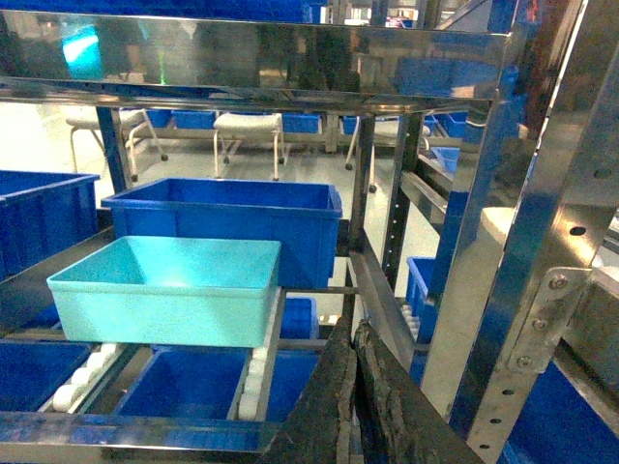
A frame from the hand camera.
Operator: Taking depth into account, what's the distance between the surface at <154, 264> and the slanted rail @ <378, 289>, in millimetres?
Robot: Roughly 459 mm
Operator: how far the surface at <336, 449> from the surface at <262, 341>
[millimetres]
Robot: Roughly 562 mm
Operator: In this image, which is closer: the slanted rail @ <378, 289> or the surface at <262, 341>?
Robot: The surface at <262, 341>
